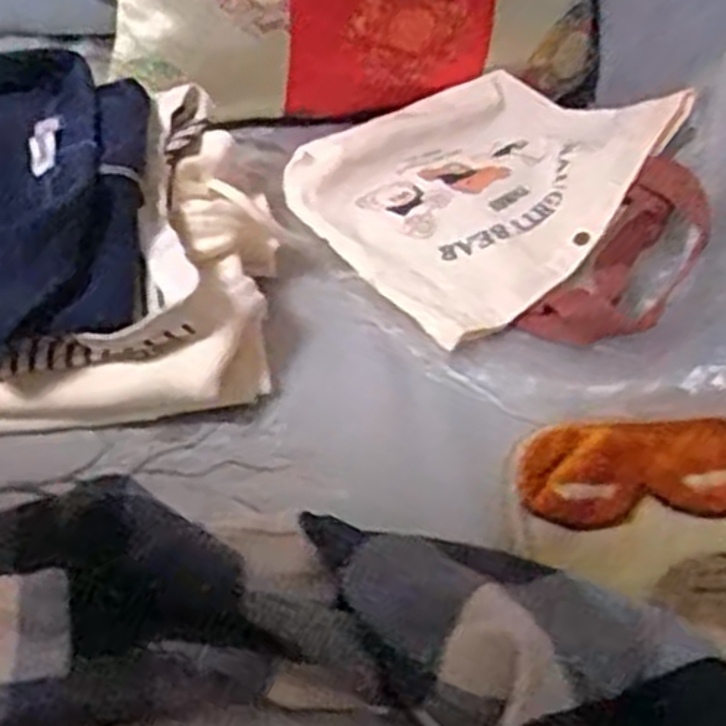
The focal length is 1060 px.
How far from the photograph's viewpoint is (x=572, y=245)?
30.12 inches

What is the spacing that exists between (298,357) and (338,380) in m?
0.032

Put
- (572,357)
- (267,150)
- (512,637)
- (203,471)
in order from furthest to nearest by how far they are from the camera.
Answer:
(267,150) → (572,357) → (203,471) → (512,637)

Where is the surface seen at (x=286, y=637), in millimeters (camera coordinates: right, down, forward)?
(-37, 132, 516)

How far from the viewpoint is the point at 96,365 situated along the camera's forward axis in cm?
61.8

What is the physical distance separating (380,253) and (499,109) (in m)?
0.211

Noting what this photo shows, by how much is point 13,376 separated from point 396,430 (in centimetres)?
23.5

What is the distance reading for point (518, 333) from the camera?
71.9 centimetres

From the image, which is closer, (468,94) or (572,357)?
(572,357)

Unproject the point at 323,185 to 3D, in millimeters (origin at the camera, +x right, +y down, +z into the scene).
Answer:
(-31, -140, 828)

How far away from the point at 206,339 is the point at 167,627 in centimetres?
17.7

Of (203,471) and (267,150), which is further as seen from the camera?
(267,150)

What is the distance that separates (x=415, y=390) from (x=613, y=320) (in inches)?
5.32

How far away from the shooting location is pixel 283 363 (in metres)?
0.701

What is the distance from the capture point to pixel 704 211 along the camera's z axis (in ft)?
2.283

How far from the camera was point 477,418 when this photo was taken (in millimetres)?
664

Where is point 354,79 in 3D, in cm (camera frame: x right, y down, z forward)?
(-0.8, -25.4, 93.8)

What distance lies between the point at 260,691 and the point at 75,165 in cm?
33.2

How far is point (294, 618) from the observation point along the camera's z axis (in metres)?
0.517

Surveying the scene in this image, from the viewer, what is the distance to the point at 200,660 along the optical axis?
513mm

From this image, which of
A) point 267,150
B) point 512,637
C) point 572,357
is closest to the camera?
point 512,637

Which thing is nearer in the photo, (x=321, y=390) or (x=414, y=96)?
(x=321, y=390)

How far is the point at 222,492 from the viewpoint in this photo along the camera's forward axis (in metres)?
0.616
